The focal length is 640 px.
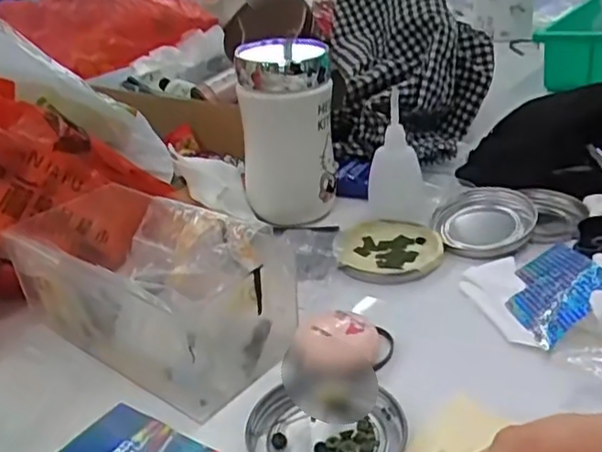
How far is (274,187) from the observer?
1.742ft

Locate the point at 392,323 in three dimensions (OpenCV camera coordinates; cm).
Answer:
(5.8, 6.2, 40.4)

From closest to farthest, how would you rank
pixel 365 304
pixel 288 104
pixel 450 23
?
pixel 365 304 < pixel 288 104 < pixel 450 23

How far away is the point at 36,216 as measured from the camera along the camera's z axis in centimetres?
42.5

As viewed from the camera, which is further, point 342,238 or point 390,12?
point 390,12

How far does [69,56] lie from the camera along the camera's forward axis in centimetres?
77.0

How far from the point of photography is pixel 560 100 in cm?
60.4

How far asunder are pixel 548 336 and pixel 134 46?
0.625 m

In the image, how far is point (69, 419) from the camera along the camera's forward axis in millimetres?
353

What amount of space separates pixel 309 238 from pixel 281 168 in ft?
0.211

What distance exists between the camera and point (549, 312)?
15.06 inches

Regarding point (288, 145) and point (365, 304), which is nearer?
point (365, 304)

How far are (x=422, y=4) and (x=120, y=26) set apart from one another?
37.4 cm

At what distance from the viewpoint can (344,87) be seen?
602 mm

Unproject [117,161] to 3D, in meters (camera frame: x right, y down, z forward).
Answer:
(-0.135, -0.048, 0.470)

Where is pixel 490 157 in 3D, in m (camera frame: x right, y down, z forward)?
(0.174, -0.062, 0.583)

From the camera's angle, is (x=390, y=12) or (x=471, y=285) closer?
(x=471, y=285)

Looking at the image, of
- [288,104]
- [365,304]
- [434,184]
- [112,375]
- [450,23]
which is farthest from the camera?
[450,23]

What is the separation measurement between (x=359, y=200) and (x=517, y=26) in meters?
0.752

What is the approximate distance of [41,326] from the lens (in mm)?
426

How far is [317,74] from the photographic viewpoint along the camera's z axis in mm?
493

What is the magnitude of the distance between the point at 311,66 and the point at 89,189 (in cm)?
19.0
